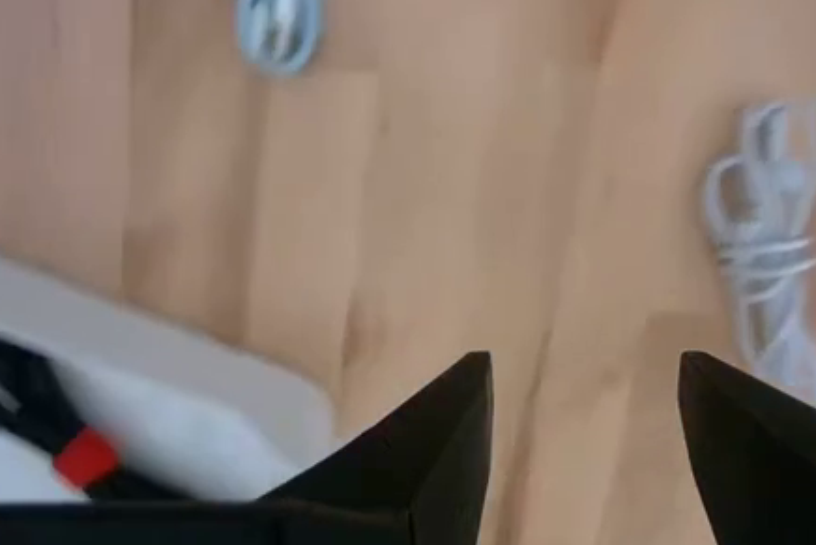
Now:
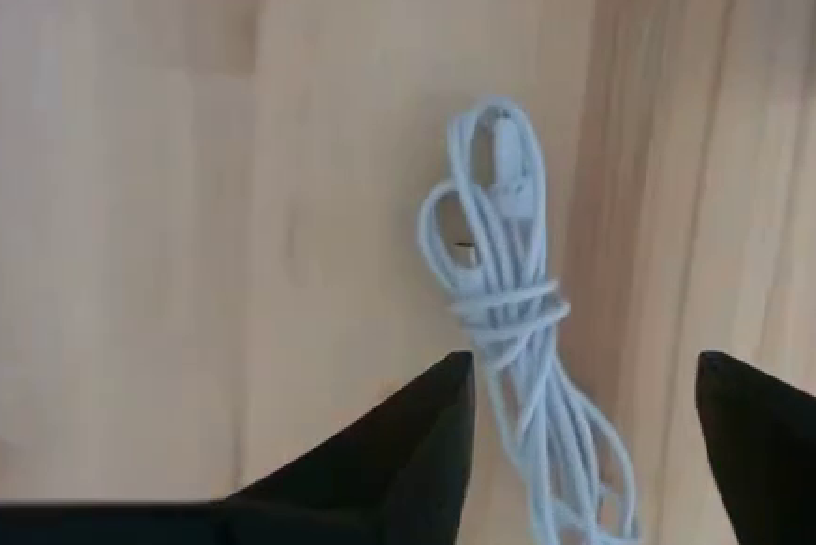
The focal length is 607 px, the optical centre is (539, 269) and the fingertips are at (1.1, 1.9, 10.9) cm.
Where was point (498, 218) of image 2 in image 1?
[774, 188]
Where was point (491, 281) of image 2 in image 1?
[763, 234]
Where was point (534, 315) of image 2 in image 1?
[792, 262]
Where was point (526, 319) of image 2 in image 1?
[786, 265]
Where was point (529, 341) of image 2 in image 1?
[785, 283]
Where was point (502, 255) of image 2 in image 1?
[775, 215]
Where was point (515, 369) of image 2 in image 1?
[769, 305]
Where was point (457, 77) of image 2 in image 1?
[746, 80]
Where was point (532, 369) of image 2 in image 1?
[785, 307]
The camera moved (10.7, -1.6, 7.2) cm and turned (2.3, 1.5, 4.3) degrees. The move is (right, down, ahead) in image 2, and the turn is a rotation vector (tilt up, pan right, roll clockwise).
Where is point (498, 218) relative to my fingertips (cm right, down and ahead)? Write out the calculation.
Same point in image 1: (774, 188)
Lens distortion: small
Without the rotation = (774, 188) rotated by (-2.3, -1.5, -4.3) degrees = (749, 197)
Parallax in x = 749 - 498 = 251 px
Pixels from centre = 749 - 539 = 210 px
Depth = (focal length · move right - pixels from centre · move ahead) / parallax = (607 · 10.7 - 210 · 7.2) / 251 = (6494.9 - 1512) / 251 = 4982.9 / 251 = 19.9 cm
Right of the camera = (x - centre x) · depth / focal length = (498 - 539) · 19.9 / 607 = -1.3 cm
Down from the camera = (y - centre y) · depth / focal length = (218 - 269) · 19.9 / 607 = -1.7 cm
Offset = (right, down, depth) - fingertips = (-1.3, -1.7, 19.9) - (1.1, 1.9, 10.9) = (-2.4, -3.6, 9.0) cm
Between the fingers? no
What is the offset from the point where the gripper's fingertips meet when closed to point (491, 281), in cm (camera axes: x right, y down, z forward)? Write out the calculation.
Same point in image 1: (763, 234)
Lens distortion: small
Without the rotation = (763, 234) rotated by (-2.3, -1.5, -4.3) degrees = (742, 243)
Parallax in x = 742 - 491 = 251 px
Pixels from centre = 742 - 539 = 203 px
Depth = (focal length · move right - pixels from centre · move ahead) / parallax = (607 · 10.7 - 203 · 7.2) / 251 = (6494.9 - 1461.6) / 251 = 5033.3 / 251 = 20.1 cm
Right of the camera = (x - centre x) · depth / focal length = (491 - 539) · 20.1 / 607 = -1.6 cm
Down from the camera = (y - centre y) · depth / focal length = (281 - 269) · 20.1 / 607 = 0.4 cm
Offset = (right, down, depth) - fingertips = (-1.6, 0.4, 20.1) - (1.1, 1.9, 10.9) = (-2.7, -1.5, 9.2) cm
Between the fingers? no
